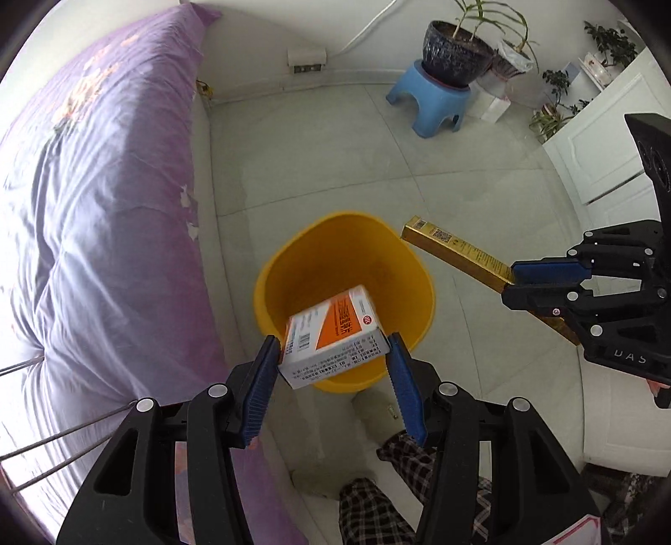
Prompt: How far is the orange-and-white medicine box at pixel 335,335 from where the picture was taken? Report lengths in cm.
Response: Around 11.4 cm.

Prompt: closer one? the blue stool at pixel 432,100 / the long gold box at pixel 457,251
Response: The long gold box is the nearer one.

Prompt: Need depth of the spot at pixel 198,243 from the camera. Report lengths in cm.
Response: 33.3 cm, roughly.

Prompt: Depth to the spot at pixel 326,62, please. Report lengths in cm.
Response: Close to 75.7 cm.

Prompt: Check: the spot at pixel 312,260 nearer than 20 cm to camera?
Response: No

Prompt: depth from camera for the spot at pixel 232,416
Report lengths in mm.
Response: The spot at pixel 232,416 sits about 67 mm away.

